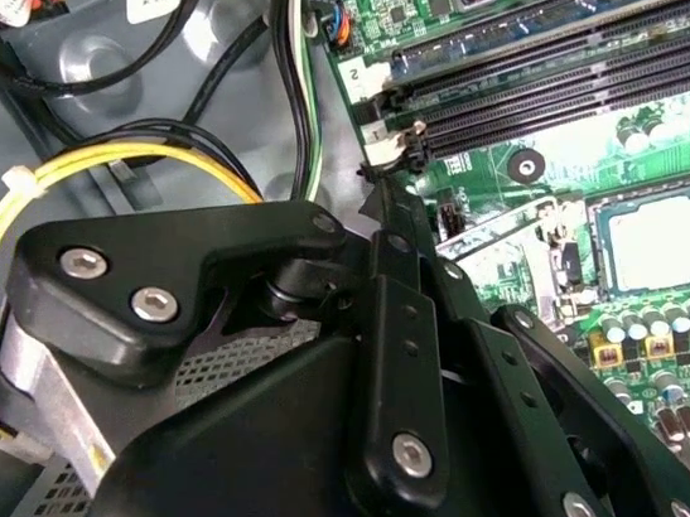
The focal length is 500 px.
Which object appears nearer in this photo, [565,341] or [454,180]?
[454,180]

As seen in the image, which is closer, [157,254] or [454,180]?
[157,254]

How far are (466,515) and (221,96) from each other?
0.149 m

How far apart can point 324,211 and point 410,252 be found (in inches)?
0.92

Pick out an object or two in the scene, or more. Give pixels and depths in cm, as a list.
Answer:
- metal bracket (510, 246): 17.5 cm
- pale square (659, 240): 15.9 cm

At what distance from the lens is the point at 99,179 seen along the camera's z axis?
19.8cm

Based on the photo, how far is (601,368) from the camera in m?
0.202

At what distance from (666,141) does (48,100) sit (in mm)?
211

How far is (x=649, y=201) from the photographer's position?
0.155m

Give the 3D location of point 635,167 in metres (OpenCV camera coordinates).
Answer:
(0.092, -0.029, 0.154)

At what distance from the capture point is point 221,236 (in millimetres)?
95

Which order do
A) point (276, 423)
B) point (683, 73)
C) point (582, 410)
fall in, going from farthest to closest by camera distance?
point (683, 73) > point (582, 410) > point (276, 423)

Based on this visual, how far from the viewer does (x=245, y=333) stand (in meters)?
0.107

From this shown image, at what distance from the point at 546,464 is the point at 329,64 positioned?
0.123 m

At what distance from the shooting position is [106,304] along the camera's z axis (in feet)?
0.229

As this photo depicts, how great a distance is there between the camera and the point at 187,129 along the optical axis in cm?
12.7

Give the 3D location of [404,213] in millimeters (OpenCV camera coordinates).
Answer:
(17, -13, 146)

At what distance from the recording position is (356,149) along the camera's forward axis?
0.174m
